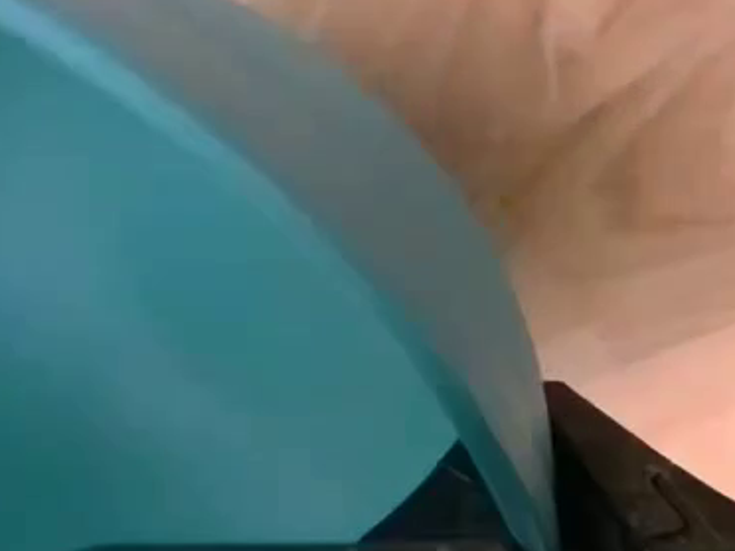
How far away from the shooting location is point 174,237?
0.136 meters

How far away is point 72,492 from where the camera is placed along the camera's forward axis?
0.161 metres

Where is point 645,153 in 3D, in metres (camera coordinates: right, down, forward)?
(0.047, -0.021, 0.103)

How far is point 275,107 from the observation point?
70 mm

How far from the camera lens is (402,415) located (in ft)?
0.425

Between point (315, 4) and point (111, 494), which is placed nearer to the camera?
point (315, 4)

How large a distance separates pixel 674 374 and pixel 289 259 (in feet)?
0.264

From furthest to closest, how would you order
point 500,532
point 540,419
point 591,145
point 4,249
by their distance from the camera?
point 4,249, point 591,145, point 540,419, point 500,532

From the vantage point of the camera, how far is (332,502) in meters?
0.143

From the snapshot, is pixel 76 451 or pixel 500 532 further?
pixel 76 451

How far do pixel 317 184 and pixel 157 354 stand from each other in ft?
0.329

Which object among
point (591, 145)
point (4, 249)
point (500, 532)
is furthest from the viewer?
point (4, 249)

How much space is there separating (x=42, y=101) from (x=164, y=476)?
0.281 feet

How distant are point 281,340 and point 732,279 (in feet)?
0.294

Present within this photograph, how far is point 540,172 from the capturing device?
0.113m

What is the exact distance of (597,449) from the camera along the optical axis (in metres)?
0.075

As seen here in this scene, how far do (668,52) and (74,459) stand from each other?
15.4cm

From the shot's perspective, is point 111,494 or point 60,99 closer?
point 60,99

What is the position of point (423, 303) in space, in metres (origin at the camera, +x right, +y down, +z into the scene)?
(0.006, 0.003, 0.066)

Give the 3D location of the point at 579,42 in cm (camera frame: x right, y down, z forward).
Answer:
(3.4, -3.7, 9.9)

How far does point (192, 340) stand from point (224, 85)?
0.091 metres

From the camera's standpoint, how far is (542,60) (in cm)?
10.3

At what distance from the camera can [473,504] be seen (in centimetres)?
6.4
